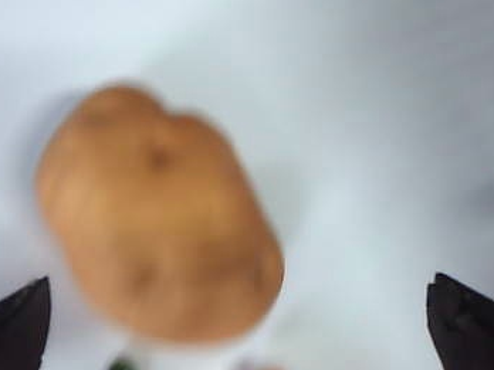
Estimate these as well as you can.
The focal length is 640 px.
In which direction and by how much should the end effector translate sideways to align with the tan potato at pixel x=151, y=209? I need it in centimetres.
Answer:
The side-to-side move that centers the gripper on the tan potato at pixel x=151, y=209 is 2.7 cm left.
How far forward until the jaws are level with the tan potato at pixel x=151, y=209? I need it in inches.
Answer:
The along-axis distance from the fingertips to the tan potato at pixel x=151, y=209 works out to 2.4 in.
